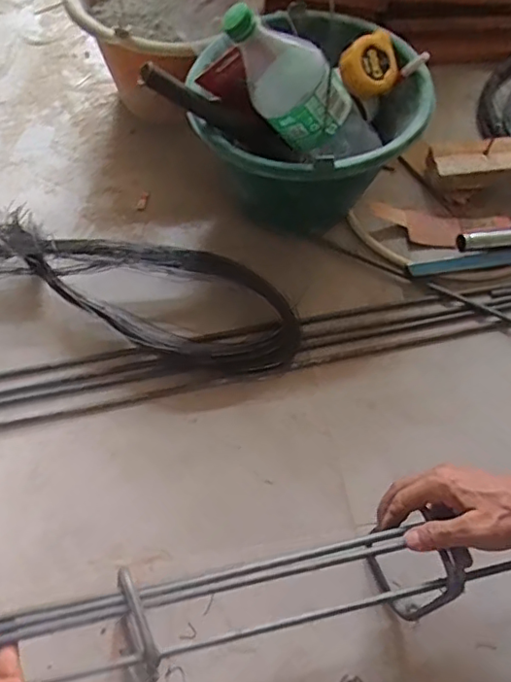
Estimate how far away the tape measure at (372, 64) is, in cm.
66.8
